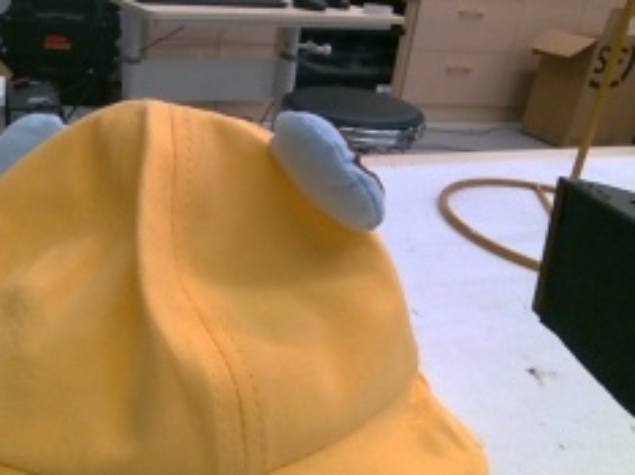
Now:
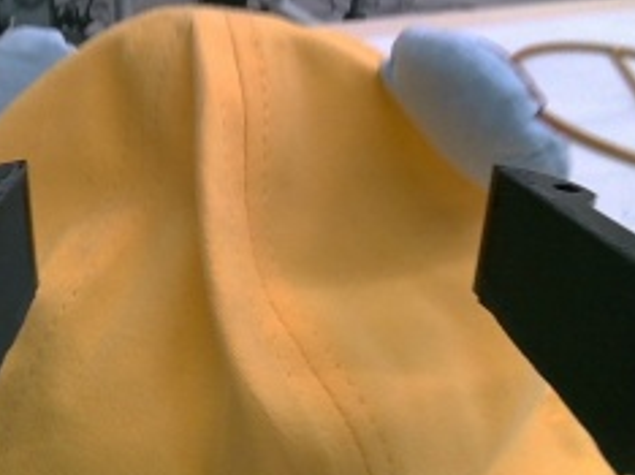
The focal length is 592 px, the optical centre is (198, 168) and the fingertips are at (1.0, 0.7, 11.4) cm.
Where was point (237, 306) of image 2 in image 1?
[156, 283]
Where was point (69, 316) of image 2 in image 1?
[42, 296]
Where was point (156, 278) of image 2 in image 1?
[106, 273]
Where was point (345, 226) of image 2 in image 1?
[245, 248]
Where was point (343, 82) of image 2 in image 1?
[245, 150]
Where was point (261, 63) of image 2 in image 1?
[189, 133]
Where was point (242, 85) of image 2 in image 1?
[174, 145]
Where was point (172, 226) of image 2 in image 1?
[122, 245]
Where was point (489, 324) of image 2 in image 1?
[346, 325]
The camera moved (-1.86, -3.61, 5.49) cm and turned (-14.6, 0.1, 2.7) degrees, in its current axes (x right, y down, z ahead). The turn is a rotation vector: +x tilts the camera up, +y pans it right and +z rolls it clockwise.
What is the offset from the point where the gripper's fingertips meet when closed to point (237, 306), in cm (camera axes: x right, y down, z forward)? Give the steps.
Same point in image 1: (156, 283)
Lens distortion: small
Without the rotation = (156, 283) rotated by (14.6, -0.1, -2.7) degrees = (158, 133)
Shift in y = 133 - 306 = -173 px
Pixels from centre = 133 - 168 = -35 px
Depth = (focal length * move down - pixels from centre * move ahead) / shift = (592 * (-3.61) - (-35) * 5.49) / (-173) = (-2137.12 - (-192.15)) / (-173) = -1944.97 / (-173) = 11.2 cm
Right of the camera = (x - centre x) * depth / focal length = (237 - 198) * 11.2 / 592 = 0.7 cm
Down from the camera = (y - centre y) * depth / focal length = (306 - 168) * 11.2 / 592 = 2.6 cm
Offset = (right, down, depth) - fingertips = (0.7, 2.6, 11.2) - (1.0, 0.7, 11.4) = (-0.3, 1.9, -0.2) cm
If I closed now, would that point be between the fingertips? maybe
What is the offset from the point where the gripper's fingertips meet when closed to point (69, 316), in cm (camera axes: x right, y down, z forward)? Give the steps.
Same point in image 1: (42, 296)
Lens distortion: small
Without the rotation = (42, 296) rotated by (14.6, -0.1, -2.7) degrees = (47, 150)
Shift in y = 150 - 316 = -166 px
Pixels from centre = 150 - 168 = -18 px
Depth = (focal length * move down - pixels from centre * move ahead) / shift = (592 * (-3.61) - (-18) * 5.49) / (-166) = (-2137.12 - (-98.82)) / (-166) = -2038.3 / (-166) = 12.3 cm
Right of the camera = (x - centre x) * depth / focal length = (69 - 198) * 12.3 / 592 = -2.7 cm
Down from the camera = (y - centre y) * depth / focal length = (316 - 168) * 12.3 / 592 = 3.1 cm
Offset = (right, down, depth) - fingertips = (-2.7, 3.1, 12.3) - (1.0, 0.7, 11.4) = (-3.7, 2.4, 0.9) cm
If I closed now, would that point be between the fingertips? no
